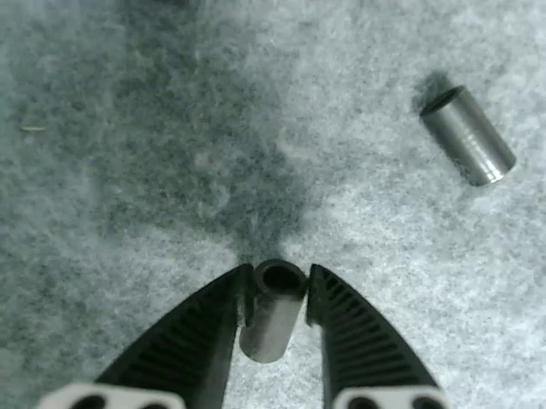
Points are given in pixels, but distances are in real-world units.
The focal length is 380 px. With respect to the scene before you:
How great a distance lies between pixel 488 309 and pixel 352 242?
62mm

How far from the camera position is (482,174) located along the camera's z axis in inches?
5.49

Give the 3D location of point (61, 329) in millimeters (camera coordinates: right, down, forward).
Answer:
(-77, 43, 134)

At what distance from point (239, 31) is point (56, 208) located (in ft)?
0.284

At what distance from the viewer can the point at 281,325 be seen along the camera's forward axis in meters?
0.123

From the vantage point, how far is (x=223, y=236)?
0.138 m

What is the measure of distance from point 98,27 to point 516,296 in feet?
0.601

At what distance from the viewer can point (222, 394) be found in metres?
0.098

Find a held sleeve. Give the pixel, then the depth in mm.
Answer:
[273, 311], 119 mm

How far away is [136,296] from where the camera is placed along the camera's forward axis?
136 millimetres

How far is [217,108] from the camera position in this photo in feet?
0.441

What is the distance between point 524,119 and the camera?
0.498 ft

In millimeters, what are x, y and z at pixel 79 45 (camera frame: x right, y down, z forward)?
(-67, -53, 127)

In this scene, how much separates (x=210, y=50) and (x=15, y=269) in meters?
0.099

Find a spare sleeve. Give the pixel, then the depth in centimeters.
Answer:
(468, 135), 13.5 centimeters

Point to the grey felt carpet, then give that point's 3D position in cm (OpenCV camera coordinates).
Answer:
[214,170], at (-2.4, -1.2, 13.6)

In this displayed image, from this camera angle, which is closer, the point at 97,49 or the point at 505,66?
the point at 97,49

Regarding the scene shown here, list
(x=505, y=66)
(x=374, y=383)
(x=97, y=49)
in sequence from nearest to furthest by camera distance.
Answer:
1. (x=374, y=383)
2. (x=97, y=49)
3. (x=505, y=66)

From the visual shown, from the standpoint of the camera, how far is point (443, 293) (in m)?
0.151
